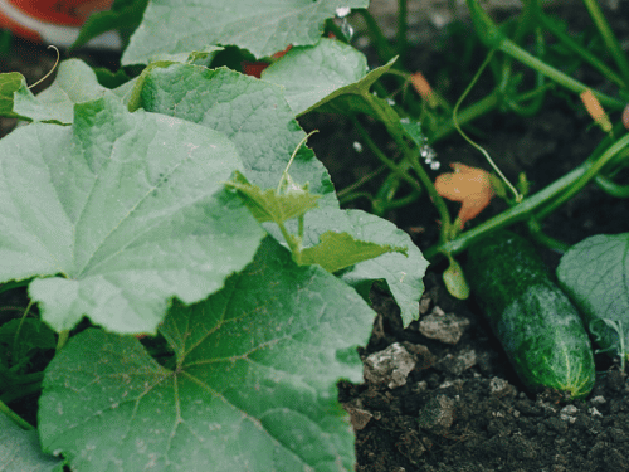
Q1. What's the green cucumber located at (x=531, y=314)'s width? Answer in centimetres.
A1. 5 cm

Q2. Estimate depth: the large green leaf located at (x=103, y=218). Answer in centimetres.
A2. 65 cm

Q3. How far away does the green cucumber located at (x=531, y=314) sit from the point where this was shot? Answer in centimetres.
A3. 78 cm

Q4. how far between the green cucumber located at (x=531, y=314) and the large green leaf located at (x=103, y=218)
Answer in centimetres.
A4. 27 cm

